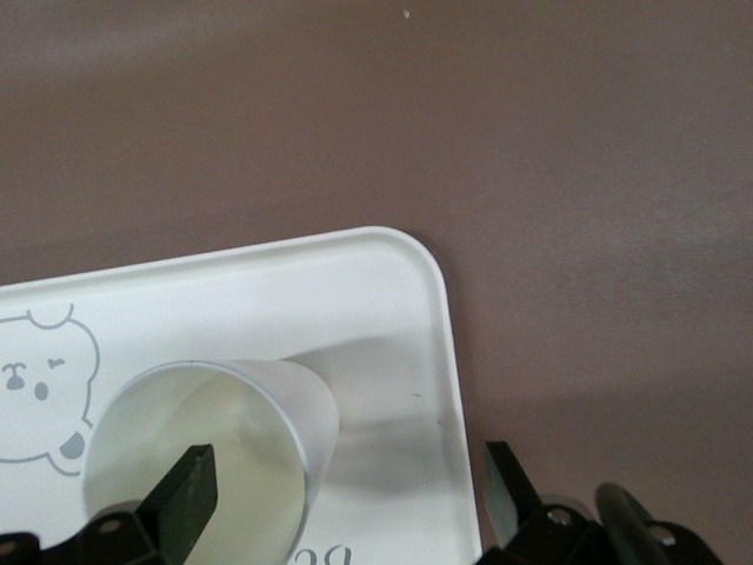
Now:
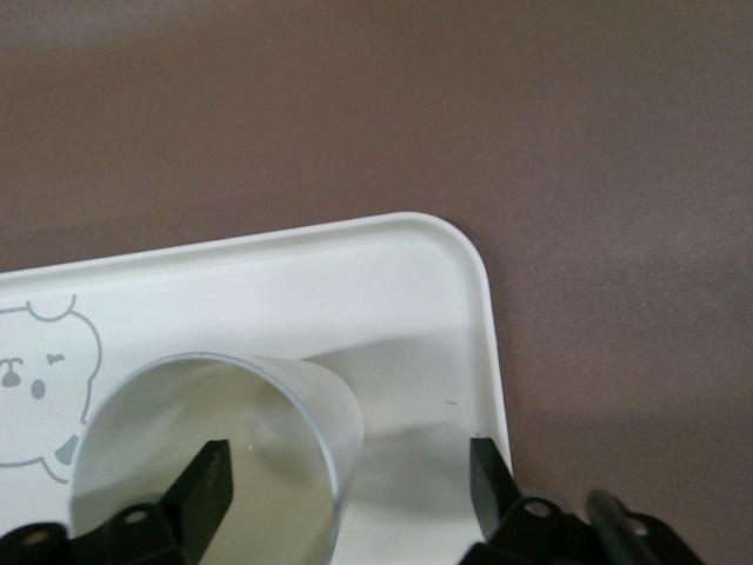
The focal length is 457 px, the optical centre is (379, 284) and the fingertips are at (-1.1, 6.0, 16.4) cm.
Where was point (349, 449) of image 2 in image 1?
[323, 443]
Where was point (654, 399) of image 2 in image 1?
[592, 387]
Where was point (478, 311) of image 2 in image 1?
[438, 315]
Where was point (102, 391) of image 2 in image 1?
[102, 393]
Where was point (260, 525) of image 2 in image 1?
[247, 507]
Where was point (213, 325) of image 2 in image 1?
[201, 330]
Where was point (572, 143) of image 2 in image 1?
[520, 160]
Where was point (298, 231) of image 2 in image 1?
[276, 244]
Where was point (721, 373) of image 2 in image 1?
[649, 363]
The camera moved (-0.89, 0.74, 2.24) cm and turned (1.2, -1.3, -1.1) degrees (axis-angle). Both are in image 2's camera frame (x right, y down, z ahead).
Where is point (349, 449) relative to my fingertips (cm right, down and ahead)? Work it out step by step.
Match in image 1: (323, 443)
Lens distortion: small
With the camera's turn undone = (323, 443) rotated by (-1.2, 1.3, 1.1) degrees = (330, 452)
Disparity in x = 330 - 349 = -19 px
Pixels from centre = 330 - 379 = -49 px
Depth = (focal length * move right - pixels from centre * move ahead) / disparity = (457 * (-0.89) - (-49) * 2.24) / (-19) = (-406.73 - (-109.76)) / (-19) = -296.97 / (-19) = 15.6 cm
Right of the camera = (x - centre x) * depth / focal length = (349 - 379) * 15.6 / 457 = -1.0 cm
Down from the camera = (y - centre y) * depth / focal length = (449 - 284) * 15.6 / 457 = 5.6 cm
From the fingertips = (right, down, depth) - fingertips = (-1.0, 5.6, 15.6) - (-1.1, 6.0, 16.4) = (0.1, -0.4, -0.8) cm
Is that point where the fingertips would close? yes
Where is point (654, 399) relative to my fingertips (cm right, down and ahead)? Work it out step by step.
Match in image 1: (592, 387)
Lens distortion: small
With the camera's turn undone = (592, 387) rotated by (-1.2, 1.3, 1.1) degrees = (604, 403)
Disparity in x = 604 - 654 = -50 px
Pixels from centre = 604 - 379 = 225 px
Depth = (focal length * move right - pixels from centre * move ahead) / disparity = (457 * (-0.89) - 225 * 2.24) / (-50) = (-406.73 - 504) / (-50) = -910.73 / (-50) = 18.2 cm
Right of the camera = (x - centre x) * depth / focal length = (654 - 379) * 18.2 / 457 = 11.0 cm
Down from the camera = (y - centre y) * depth / focal length = (399 - 284) * 18.2 / 457 = 4.6 cm
From the fingertips = (right, down, depth) - fingertips = (11.0, 4.6, 18.2) - (-1.1, 6.0, 16.4) = (12.1, -1.4, 1.8) cm
Is that point where the fingertips would close? no
